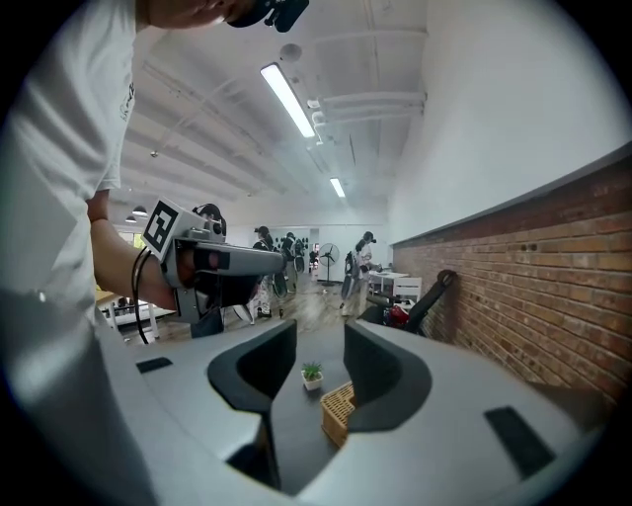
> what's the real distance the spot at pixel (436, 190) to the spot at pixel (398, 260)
Approximately 2.85 metres.
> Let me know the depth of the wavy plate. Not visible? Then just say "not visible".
not visible
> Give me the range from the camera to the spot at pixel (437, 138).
Approximately 0.99 metres.
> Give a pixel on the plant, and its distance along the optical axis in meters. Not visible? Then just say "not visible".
(312, 376), 0.35 metres
